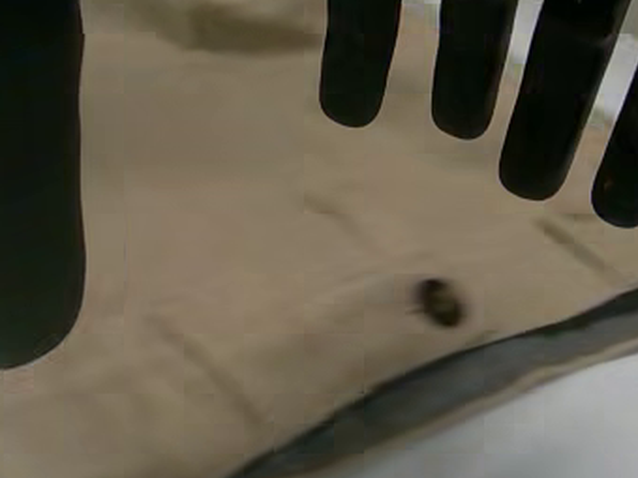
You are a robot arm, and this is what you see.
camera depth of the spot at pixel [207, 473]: 19.4 cm.
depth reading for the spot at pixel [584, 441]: 22.7 cm.
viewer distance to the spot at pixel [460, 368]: 24.8 cm.
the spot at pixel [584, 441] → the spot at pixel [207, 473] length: 11.9 cm.
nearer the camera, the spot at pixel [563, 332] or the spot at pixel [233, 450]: The spot at pixel [233, 450].
